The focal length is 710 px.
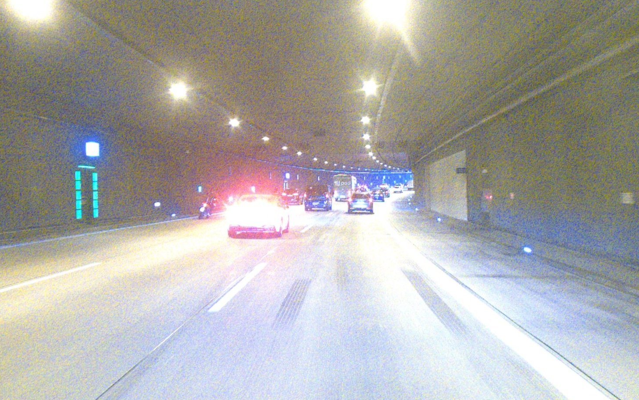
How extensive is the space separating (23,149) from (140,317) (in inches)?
665

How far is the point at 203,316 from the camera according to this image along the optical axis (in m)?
8.68

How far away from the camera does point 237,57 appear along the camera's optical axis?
19525 millimetres

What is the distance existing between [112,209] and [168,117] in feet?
17.3

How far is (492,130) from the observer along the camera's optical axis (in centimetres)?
2662

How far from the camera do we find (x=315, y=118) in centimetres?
3606

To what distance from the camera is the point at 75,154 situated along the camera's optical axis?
1092 inches

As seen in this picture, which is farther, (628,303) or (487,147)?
(487,147)

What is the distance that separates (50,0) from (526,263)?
1102cm

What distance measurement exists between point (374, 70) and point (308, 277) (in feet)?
34.9

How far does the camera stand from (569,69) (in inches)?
632

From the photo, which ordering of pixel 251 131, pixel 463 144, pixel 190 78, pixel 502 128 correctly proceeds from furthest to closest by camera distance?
pixel 251 131 > pixel 463 144 > pixel 502 128 > pixel 190 78

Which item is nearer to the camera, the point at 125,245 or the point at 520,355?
the point at 520,355

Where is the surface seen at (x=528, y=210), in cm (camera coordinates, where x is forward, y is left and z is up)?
(2153, -646, -31)

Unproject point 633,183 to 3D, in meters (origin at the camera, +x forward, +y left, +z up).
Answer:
(13.44, -6.10, 0.31)

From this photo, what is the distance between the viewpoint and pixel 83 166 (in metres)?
28.6

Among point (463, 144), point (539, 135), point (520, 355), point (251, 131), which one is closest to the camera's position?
point (520, 355)

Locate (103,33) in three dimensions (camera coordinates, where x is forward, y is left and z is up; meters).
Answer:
(15.72, 4.75, 3.48)

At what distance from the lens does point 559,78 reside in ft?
55.1

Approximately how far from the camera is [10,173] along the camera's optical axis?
22.4 meters

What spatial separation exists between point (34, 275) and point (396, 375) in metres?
9.05

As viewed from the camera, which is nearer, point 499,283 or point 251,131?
point 499,283

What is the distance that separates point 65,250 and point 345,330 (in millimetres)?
11907
